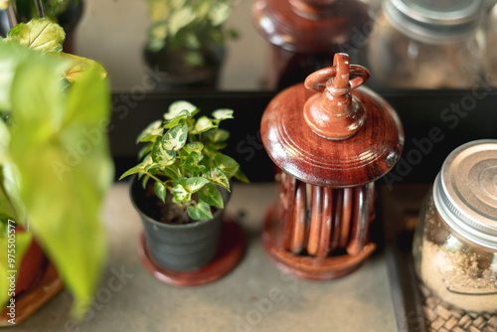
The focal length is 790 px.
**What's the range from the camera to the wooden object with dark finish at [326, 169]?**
58.8 centimetres

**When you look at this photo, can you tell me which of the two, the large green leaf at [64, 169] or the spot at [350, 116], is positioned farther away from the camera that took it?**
The spot at [350, 116]

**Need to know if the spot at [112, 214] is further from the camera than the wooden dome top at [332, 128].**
Yes

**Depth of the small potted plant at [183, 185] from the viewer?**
61.6 centimetres

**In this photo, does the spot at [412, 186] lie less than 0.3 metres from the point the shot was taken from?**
No

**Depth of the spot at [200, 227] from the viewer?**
65.0 centimetres

